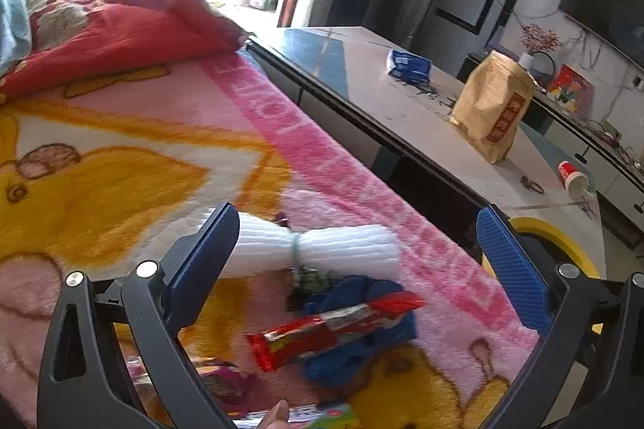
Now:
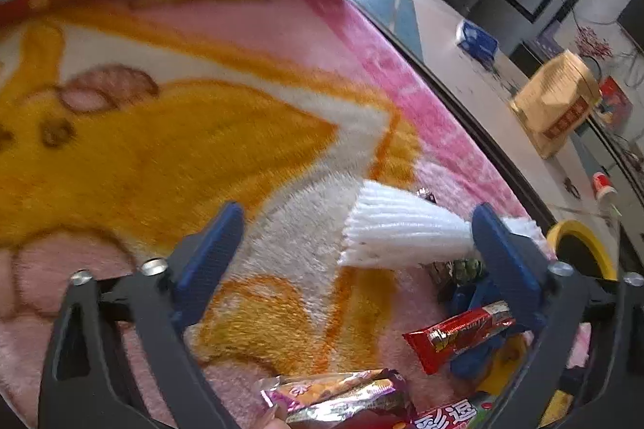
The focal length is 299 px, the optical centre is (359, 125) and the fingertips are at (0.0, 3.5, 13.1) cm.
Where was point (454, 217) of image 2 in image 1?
[289, 235]
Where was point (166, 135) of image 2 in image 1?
[83, 189]
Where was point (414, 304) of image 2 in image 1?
[266, 311]
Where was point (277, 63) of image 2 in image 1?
[166, 126]
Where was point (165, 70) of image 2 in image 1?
[85, 143]
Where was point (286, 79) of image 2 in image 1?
[171, 138]
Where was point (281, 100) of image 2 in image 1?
[165, 155]
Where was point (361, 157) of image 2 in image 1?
[227, 192]
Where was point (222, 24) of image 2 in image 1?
[128, 101]
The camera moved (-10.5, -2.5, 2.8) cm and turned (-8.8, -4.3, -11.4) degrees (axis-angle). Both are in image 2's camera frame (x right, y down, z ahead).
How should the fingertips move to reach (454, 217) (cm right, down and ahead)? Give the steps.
In image 1: (289, 235)
Lens distortion: too large to triangulate
Estimated depth ≈ 16.7 cm
Right of the camera ≈ 5.7 cm
Down from the camera ≈ 5.5 cm
From the fingertips = (right, down, depth) - fingertips = (5.7, 5.5, 16.7) - (0.0, 3.5, 13.1) = (5.7, 2.0, 3.6) cm
Between the fingers? no
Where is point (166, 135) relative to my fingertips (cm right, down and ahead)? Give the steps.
In image 1: (83, 189)
Lens distortion: too large to triangulate
Estimated depth ≈ 15.9 cm
Right of the camera ≈ -12.1 cm
Down from the camera ≈ 0.6 cm
From the fingertips = (right, down, depth) - fingertips = (-12.1, 0.6, 15.9) - (0.0, 3.5, 13.1) = (-12.1, -2.9, 2.8) cm
Between the fingers? no
